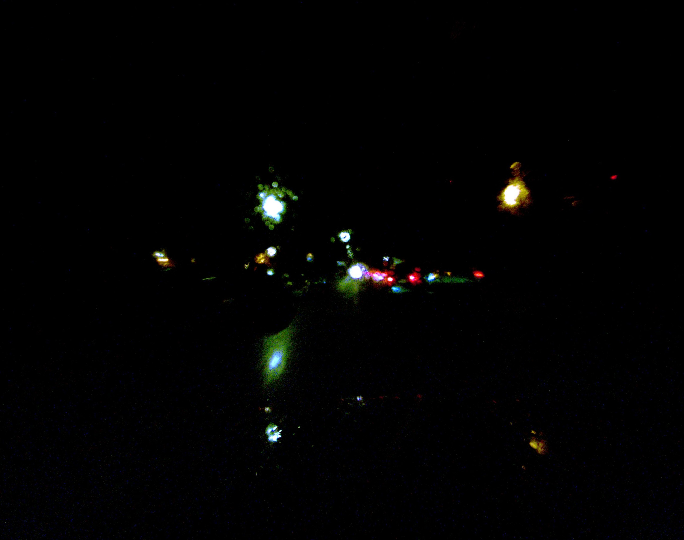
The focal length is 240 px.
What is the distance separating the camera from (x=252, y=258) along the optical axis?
57422mm

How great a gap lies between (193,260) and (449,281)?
59.6 m

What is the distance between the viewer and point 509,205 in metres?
28.6

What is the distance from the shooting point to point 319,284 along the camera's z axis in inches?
958

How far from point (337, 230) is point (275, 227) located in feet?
47.6

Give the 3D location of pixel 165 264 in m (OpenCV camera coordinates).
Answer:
(-43.67, -1.98, 58.96)

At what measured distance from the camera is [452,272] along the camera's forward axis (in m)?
23.4

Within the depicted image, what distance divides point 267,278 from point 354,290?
33.2 ft

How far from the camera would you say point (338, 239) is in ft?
180

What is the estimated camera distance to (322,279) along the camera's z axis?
24388 millimetres

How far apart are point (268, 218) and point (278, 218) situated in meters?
2.30

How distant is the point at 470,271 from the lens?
2190 centimetres

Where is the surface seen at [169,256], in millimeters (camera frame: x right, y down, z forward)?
(-42507, -3977, 58748)

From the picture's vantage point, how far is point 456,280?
868 inches

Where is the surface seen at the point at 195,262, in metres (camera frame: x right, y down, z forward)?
(-36.33, -2.45, 58.89)

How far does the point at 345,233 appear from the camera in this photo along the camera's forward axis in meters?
56.3
